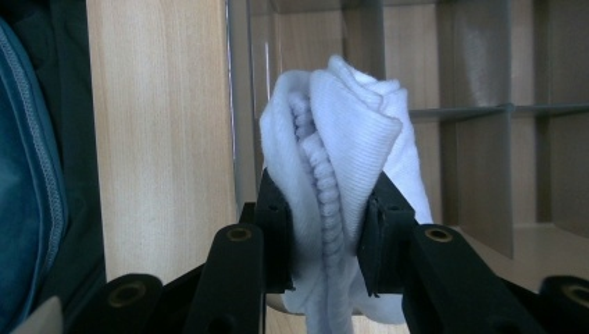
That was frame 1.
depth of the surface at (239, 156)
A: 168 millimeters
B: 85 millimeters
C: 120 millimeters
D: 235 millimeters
C
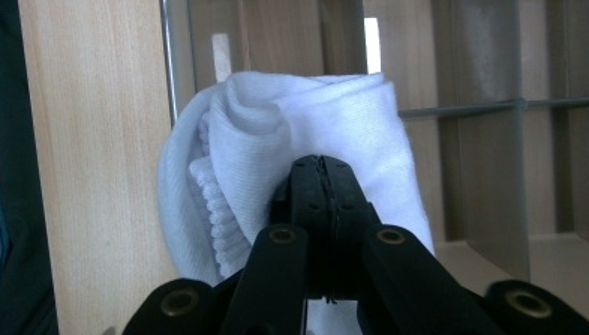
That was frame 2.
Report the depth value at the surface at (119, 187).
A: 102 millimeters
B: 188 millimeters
B
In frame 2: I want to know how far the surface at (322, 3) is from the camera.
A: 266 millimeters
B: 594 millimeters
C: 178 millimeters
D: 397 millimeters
C
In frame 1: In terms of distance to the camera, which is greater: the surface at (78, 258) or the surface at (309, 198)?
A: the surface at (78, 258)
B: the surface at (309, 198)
A
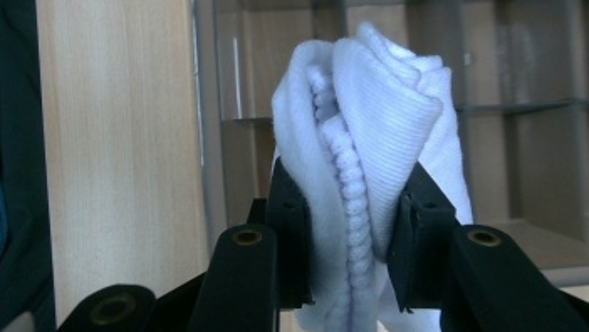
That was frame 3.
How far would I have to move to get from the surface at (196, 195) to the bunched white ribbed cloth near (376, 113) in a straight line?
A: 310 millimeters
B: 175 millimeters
B
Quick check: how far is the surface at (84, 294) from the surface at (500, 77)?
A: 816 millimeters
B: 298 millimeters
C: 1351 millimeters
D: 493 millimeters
B
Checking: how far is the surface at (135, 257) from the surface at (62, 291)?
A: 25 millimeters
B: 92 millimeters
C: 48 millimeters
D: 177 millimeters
C
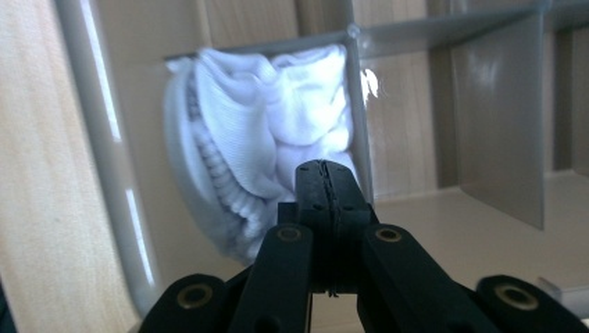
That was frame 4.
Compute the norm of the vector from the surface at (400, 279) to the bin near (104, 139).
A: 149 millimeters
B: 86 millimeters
A
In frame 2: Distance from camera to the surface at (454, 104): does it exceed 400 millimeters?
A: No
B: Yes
A
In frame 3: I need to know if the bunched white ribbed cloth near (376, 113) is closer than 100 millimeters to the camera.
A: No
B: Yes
B
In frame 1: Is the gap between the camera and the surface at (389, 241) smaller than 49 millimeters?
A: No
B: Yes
A
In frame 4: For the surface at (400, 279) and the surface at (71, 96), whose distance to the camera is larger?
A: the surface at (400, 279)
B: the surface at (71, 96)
B
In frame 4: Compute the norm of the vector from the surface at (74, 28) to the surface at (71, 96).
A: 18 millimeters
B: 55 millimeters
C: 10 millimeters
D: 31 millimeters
D
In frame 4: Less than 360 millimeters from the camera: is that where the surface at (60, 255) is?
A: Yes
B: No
A
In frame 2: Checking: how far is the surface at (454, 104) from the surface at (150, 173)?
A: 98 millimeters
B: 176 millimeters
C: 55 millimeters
B
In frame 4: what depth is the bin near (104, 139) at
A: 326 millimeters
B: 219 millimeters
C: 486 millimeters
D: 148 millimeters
D
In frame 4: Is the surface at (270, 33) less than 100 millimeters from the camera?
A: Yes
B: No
B
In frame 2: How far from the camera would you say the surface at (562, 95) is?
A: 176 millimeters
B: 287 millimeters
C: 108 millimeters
A
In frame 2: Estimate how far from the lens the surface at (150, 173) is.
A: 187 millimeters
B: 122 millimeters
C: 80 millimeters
A
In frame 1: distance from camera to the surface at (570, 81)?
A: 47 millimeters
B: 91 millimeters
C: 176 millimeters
C
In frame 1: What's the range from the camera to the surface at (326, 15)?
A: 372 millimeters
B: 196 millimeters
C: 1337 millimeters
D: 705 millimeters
B
